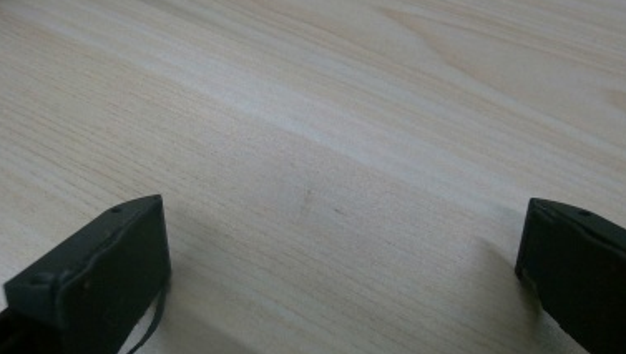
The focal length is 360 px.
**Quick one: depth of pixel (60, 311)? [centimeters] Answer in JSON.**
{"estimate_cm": 5.2}

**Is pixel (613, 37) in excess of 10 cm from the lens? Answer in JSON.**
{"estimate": true}

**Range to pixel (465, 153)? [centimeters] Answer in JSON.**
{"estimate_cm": 11.7}

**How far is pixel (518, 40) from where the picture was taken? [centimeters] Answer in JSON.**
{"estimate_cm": 14.1}

